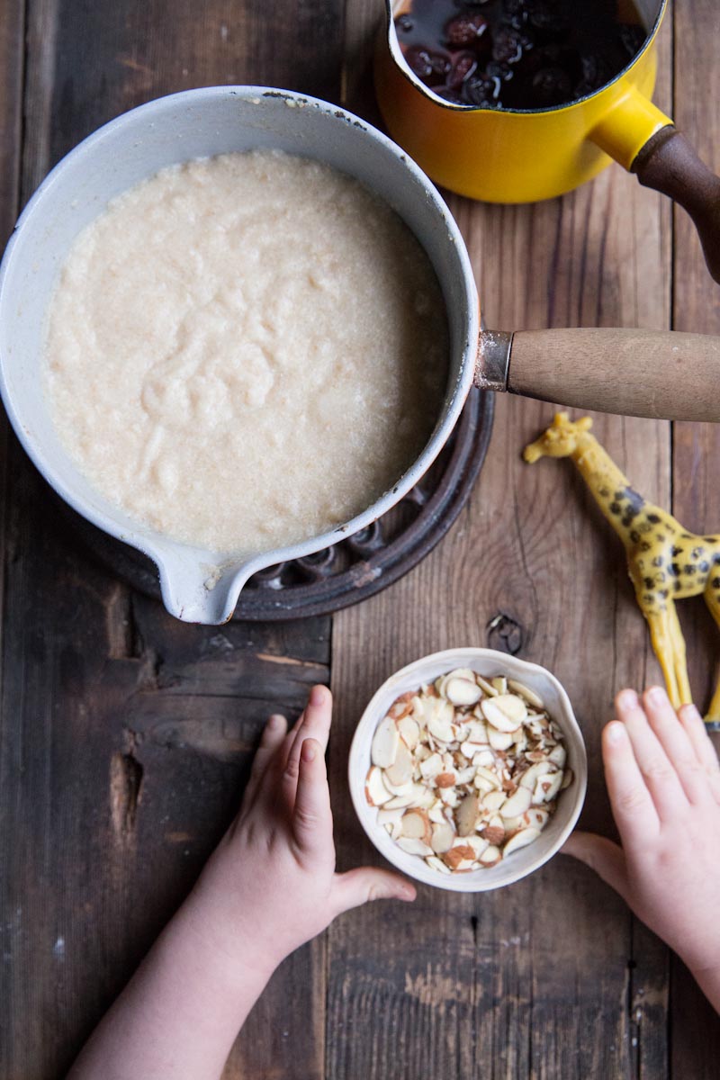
[request] Exceeds 30 cm in width: the creamy oatmeal porridge at (x=245, y=349)? True or false?
[reply] False
[request] Exceeds 20 cm in width: the white ceramic bowl at (x=564, y=799)? True or false?
[reply] False
[request] Exceeds 5 cm in width: the bowl of sliced almonds at (x=467, y=769)? True or false?
[reply] True
[request] the depth at the white ceramic bowl at (x=564, y=799), in cm?
[reply] 50.7 cm
[request] I want to know how far the bowl of sliced almonds at (x=467, y=769) is from the white ceramic bowl at (x=564, y=799). (in cm)
[reply] 4.0 cm
